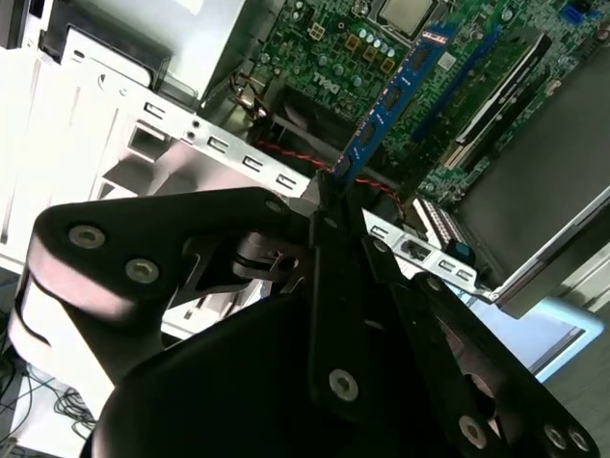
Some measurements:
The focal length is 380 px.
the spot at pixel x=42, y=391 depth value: 68 inches.
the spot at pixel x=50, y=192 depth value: 17 inches.
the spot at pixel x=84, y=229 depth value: 3 inches.
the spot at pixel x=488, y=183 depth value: 15 inches.
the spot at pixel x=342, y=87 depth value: 14 inches.
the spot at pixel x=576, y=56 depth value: 13 inches.
